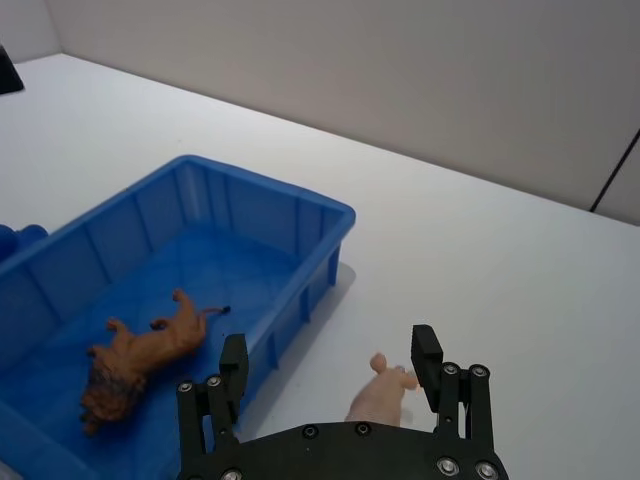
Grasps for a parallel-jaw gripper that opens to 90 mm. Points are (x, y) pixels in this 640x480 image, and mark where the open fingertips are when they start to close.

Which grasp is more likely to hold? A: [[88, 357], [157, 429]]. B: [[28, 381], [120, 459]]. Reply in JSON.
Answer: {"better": "A", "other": "off_balance"}

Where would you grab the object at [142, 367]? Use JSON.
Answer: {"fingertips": [[100, 334], [179, 390]]}

